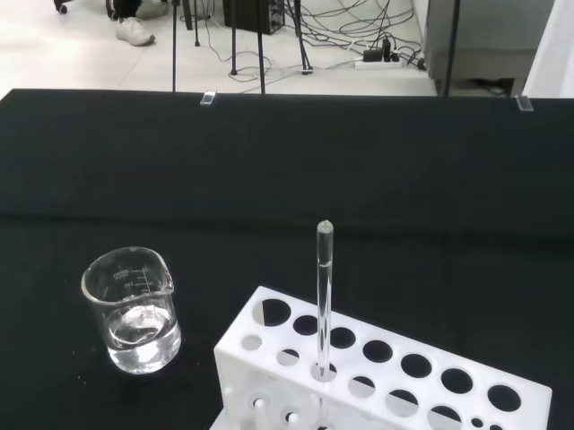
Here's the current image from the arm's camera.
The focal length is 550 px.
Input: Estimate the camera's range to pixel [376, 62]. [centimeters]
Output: Estimated at 272.2 cm.
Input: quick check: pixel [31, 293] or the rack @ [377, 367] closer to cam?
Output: That's the rack @ [377, 367].
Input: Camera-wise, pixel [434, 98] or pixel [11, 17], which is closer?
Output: Looks like pixel [434, 98].
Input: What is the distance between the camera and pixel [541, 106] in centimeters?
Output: About 85.1 cm.
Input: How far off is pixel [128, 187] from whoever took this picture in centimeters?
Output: Close to 71.9 cm.
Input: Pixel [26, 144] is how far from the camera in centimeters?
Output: Looks like 81.1 cm.
